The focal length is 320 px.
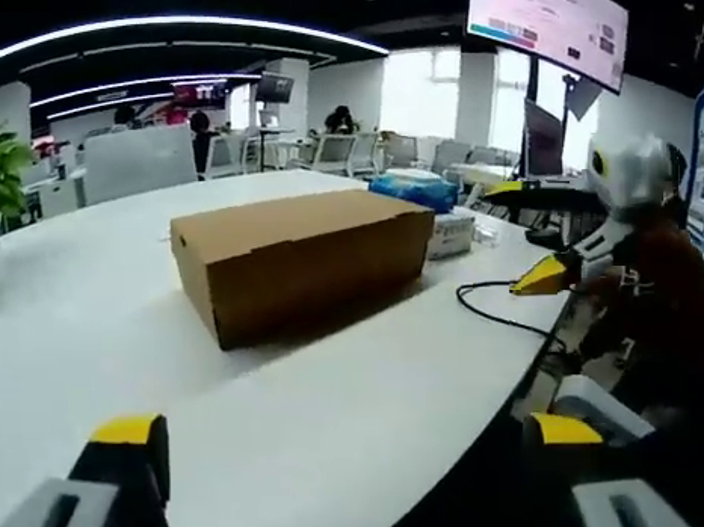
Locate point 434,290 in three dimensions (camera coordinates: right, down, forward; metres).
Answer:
(0.106, 0.034, 0.398)

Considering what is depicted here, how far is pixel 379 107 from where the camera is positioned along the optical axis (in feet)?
17.591

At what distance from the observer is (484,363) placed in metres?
0.271

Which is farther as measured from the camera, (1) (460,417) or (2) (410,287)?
(2) (410,287)

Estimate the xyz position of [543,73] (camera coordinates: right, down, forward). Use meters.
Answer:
(2.907, -2.912, 3.542)

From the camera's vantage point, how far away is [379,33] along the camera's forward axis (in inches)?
168.84

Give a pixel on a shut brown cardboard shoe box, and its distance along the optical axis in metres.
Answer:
(301,260), 0.303 metres

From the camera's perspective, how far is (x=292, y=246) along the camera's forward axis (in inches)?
11.41

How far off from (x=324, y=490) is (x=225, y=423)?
0.282 feet

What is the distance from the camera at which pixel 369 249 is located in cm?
35.7

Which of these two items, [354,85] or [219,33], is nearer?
[219,33]

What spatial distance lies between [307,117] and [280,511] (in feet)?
22.803

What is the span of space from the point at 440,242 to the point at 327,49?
6078mm

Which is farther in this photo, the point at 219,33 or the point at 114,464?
the point at 219,33

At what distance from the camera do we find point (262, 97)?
3184mm

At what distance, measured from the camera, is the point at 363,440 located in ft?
0.636

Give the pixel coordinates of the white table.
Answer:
(59, 370)

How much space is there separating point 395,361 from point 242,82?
6.935 metres

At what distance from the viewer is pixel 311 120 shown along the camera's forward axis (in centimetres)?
635.1
